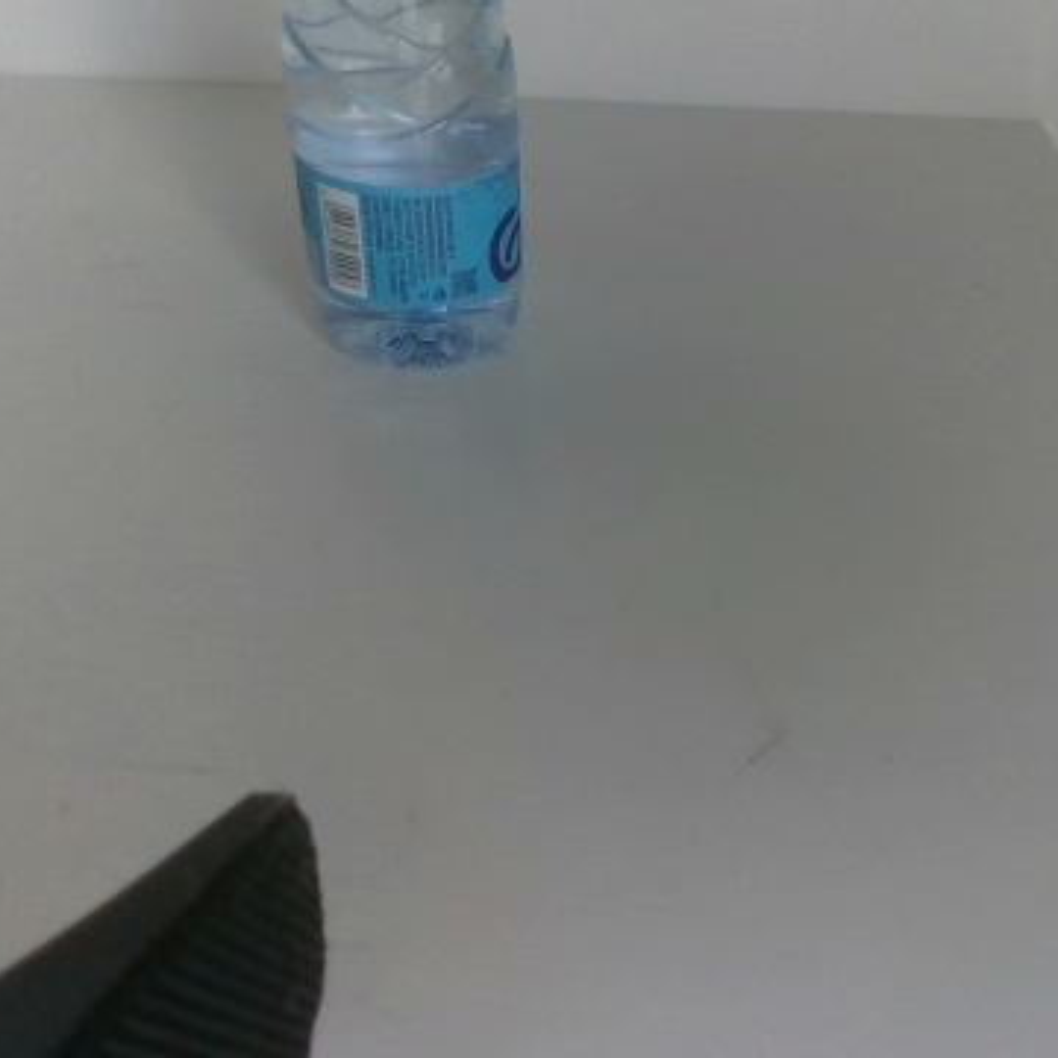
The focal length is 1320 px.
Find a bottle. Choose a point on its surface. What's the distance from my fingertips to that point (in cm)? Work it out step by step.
Where the fingertips would meet: at (721, 894), depth ≈ 11.9 cm
Bottle: at (401, 63), depth ≈ 36.5 cm
Ahead = object depth - fingertip depth = 36.5 - 11.9 = 24.6 cm
Right of the fingertips ≈ -7.3 cm
Down from the fingertips ≈ -16.2 cm
Straight-line distance = √(ahead² + right² + down²) = √(24.6² + (-7.3)² + (-16.2)²) = 30.3 cm
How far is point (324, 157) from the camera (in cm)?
37.7
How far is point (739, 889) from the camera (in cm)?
26.8
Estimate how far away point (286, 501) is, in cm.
36.5
